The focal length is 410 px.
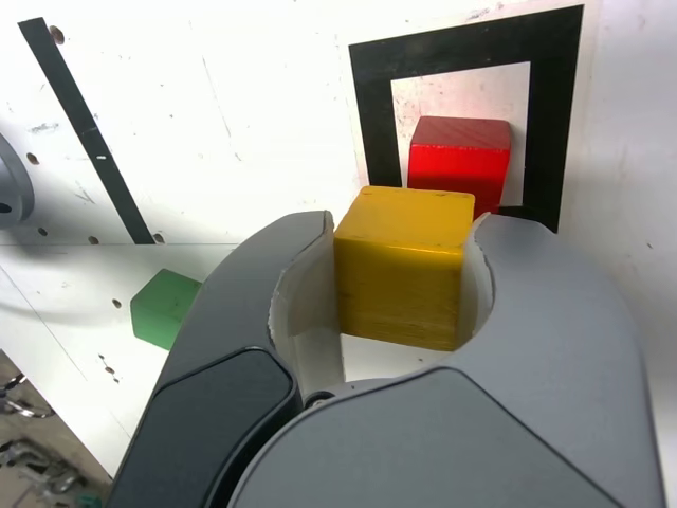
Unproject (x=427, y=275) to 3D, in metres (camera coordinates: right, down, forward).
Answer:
(0.025, 0.006, 0.114)

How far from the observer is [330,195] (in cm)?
24.2

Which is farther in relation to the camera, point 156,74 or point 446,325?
point 156,74

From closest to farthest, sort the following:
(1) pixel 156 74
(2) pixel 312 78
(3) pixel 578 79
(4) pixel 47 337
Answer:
(3) pixel 578 79 < (2) pixel 312 78 < (1) pixel 156 74 < (4) pixel 47 337

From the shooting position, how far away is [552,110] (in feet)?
0.61

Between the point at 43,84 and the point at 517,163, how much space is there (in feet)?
0.93

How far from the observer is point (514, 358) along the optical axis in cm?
6.4

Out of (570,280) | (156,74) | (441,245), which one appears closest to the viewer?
(570,280)

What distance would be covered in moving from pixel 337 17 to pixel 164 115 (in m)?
0.12

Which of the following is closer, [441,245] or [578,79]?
[441,245]

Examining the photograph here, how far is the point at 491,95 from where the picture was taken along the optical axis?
189 mm

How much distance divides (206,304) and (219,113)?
6.89 inches

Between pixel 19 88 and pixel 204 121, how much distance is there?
0.13 m

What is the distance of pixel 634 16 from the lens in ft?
0.53

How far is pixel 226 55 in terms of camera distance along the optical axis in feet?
0.70

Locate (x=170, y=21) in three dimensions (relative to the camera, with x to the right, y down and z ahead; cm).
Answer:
(-8.4, -12.0, 21.0)

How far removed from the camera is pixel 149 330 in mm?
301

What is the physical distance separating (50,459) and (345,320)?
3595mm

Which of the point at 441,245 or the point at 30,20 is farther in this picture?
the point at 30,20

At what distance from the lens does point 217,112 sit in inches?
9.14

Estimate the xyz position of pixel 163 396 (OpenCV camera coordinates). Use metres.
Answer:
(-0.029, 0.024, 0.069)

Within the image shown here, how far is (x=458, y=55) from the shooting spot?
18.4 cm

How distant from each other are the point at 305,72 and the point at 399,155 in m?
0.06
